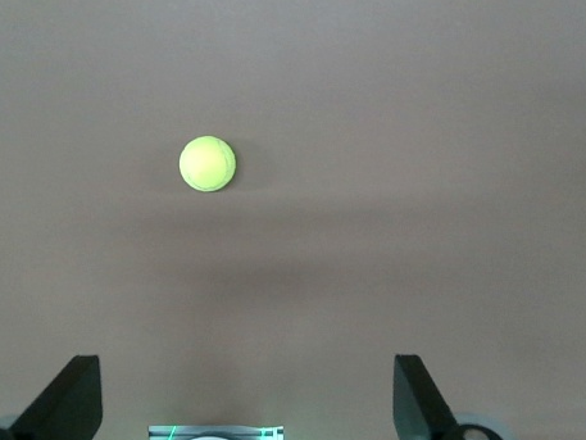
Euclidean distance to the tennis ball from fingertips: 43.3 cm
